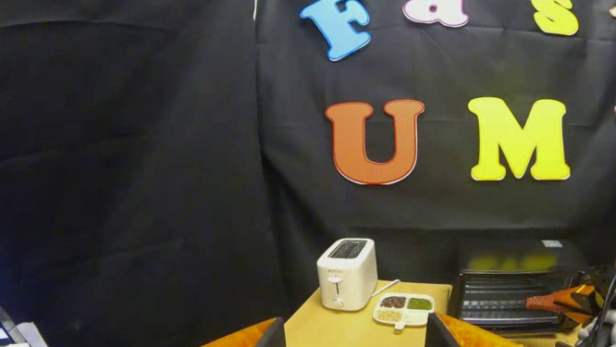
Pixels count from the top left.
* **the white toaster seen at x=347, y=273 distance from viewpoint:** 25.3 in
* **the divided sauce dish seen at x=403, y=308–the oven seen at x=508, y=291 distance:** 10.7 in
* **camera depth of the divided sauce dish seen at x=403, y=308:** 24.0 in
* **closer to viewer the point at x=575, y=192 vs the point at x=461, y=311:** the point at x=461, y=311
